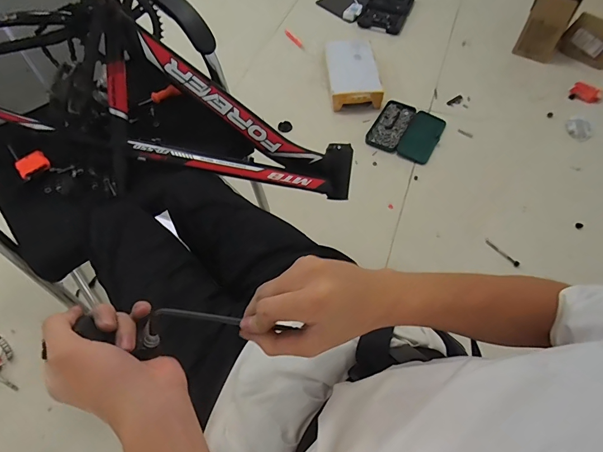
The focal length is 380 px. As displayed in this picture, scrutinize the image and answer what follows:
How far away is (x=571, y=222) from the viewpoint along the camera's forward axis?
3.957ft

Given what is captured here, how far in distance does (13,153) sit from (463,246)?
117.1cm

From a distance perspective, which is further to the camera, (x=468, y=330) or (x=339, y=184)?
(x=339, y=184)

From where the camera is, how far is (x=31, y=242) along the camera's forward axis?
0.68m

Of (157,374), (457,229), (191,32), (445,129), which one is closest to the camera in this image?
(157,374)

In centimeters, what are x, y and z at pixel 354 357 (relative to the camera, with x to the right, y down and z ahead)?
(5.4, 13.5, 38.2)

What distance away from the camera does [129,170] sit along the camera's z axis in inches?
28.74

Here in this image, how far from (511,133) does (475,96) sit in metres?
0.20

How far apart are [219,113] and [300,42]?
113.6cm

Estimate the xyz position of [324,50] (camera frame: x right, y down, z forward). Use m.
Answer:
(0.099, -0.732, 1.577)

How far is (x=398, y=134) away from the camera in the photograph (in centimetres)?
139.0

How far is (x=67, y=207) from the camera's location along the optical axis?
0.71 m

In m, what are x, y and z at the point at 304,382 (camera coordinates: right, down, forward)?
(0.004, 0.153, 0.365)

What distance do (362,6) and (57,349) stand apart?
1925 millimetres

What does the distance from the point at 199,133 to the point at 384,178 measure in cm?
63.3

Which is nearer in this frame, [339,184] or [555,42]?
[339,184]

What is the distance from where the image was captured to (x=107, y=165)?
751mm

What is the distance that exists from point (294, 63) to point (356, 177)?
0.69 m

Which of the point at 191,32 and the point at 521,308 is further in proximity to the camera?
the point at 191,32

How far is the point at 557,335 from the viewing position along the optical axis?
1.132 feet

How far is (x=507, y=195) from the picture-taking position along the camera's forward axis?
1.25 metres

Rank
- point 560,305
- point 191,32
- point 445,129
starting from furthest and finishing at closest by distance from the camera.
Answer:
point 445,129 > point 191,32 > point 560,305

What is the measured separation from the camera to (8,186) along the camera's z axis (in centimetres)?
73.7
